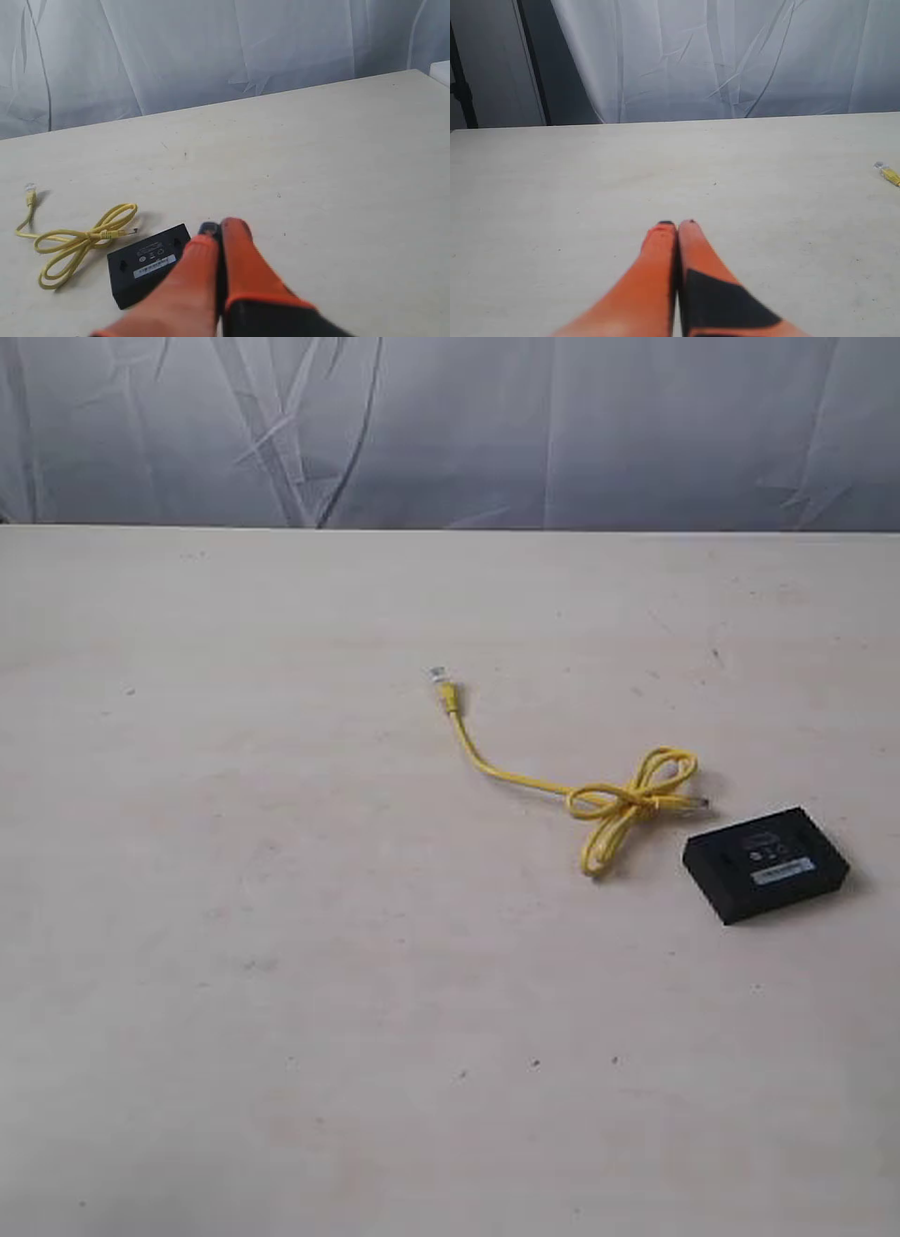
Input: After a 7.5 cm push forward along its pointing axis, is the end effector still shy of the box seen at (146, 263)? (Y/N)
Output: Y
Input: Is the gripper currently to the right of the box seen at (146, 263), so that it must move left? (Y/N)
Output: Y
